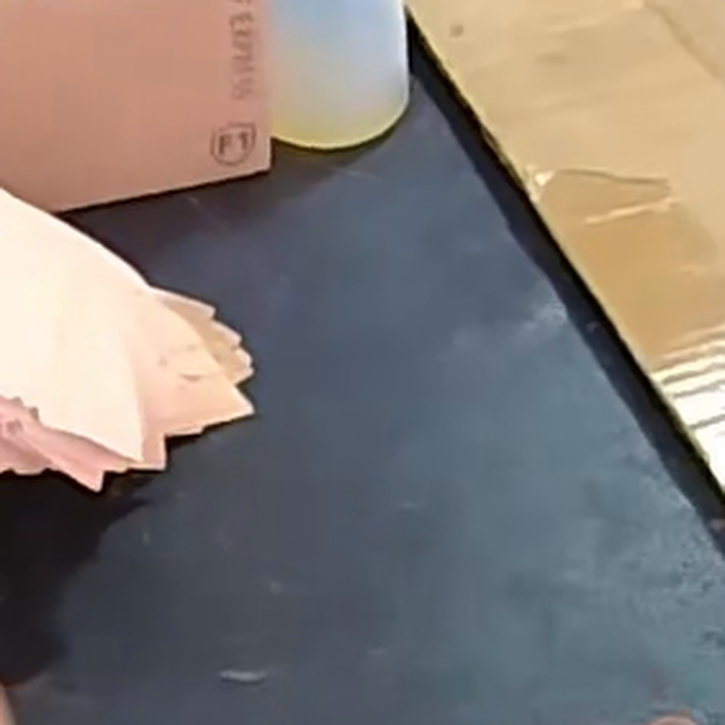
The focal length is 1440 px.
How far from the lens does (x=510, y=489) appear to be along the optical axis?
0.450 m

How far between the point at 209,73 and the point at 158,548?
177mm

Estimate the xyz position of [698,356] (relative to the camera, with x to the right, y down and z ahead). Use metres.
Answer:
(0.110, -0.002, 0.473)

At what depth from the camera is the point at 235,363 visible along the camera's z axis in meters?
0.482

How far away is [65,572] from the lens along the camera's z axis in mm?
430

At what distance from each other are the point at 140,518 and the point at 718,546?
176 millimetres

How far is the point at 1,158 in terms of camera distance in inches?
19.77

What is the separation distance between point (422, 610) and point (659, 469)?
0.299 ft

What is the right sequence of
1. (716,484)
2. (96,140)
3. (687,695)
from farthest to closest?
(96,140), (716,484), (687,695)

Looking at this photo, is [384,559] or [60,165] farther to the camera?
[60,165]

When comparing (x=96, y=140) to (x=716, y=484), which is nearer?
(x=716, y=484)

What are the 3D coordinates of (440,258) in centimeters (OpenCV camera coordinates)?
(2.8, -3.8, 52.1)

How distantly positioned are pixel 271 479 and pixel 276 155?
6.35 inches

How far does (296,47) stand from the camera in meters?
0.531

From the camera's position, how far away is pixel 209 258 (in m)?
0.519

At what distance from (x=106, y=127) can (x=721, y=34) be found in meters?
0.261

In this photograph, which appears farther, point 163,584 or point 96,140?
point 96,140

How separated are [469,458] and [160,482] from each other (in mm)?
98

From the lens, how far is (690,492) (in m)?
0.446

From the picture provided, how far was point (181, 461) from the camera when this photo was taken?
456 mm

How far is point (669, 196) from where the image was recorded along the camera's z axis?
1.724 feet

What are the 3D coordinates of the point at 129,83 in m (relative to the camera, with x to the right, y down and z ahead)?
(-0.082, -0.098, 0.504)

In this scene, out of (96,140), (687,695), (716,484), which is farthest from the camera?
(96,140)
